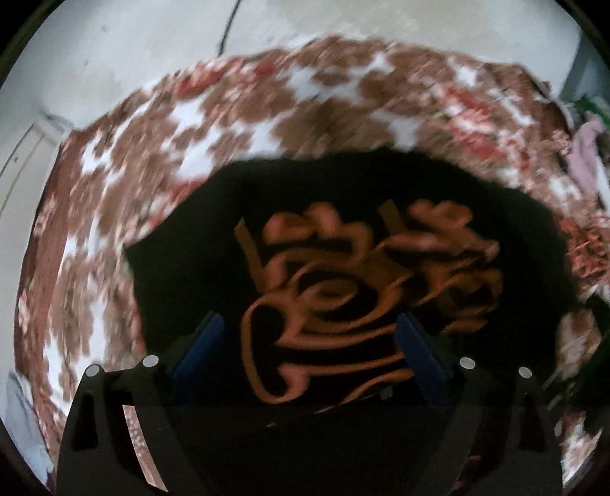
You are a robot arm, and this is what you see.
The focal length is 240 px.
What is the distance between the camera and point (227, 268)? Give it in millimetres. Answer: 247
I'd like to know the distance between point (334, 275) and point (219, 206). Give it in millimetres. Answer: 169
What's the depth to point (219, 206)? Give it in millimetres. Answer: 277
